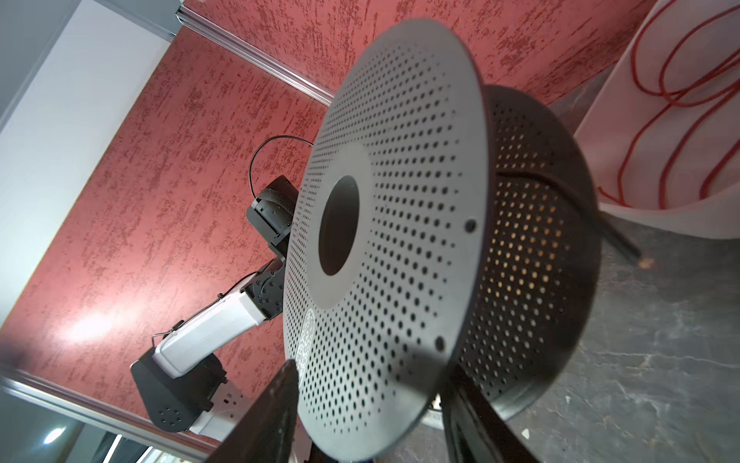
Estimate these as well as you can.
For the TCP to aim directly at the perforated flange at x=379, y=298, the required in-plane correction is 0.6 cm right and 2.1 cm up.
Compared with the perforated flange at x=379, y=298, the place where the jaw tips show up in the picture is lower.
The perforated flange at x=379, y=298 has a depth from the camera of 9.7 cm.
